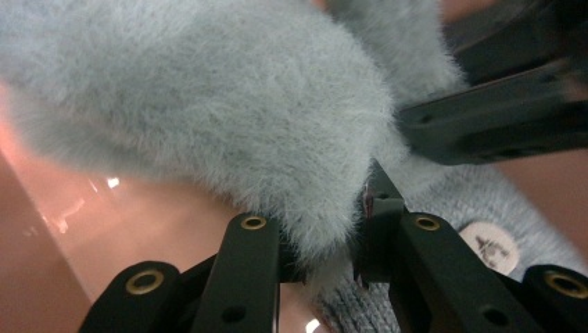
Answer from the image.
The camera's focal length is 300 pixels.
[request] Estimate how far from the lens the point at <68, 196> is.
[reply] 132 millimetres.
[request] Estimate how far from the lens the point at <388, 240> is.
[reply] 77 millimetres.
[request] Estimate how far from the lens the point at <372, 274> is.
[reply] 79 millimetres.
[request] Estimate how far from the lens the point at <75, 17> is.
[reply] 93 millimetres.
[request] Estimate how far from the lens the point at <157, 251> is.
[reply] 126 millimetres.
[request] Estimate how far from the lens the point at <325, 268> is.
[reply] 80 millimetres.
